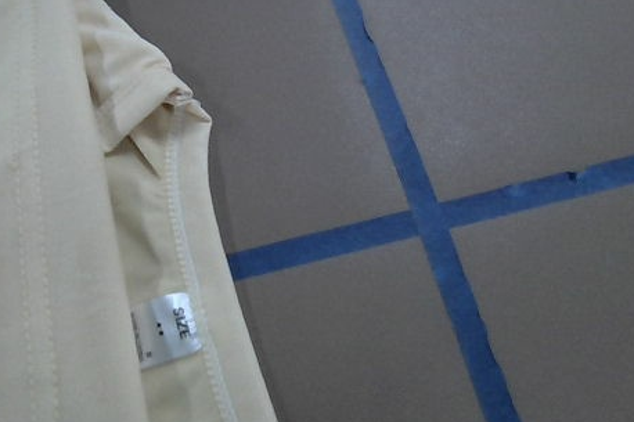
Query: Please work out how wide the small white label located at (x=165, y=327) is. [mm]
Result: I'd put it at 19 mm.
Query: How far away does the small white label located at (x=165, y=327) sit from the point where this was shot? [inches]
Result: Its depth is about 7.9 in.
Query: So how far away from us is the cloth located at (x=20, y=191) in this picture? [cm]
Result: Its depth is about 21.2 cm.
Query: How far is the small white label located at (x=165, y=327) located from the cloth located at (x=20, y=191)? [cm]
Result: The distance is about 6.7 cm.
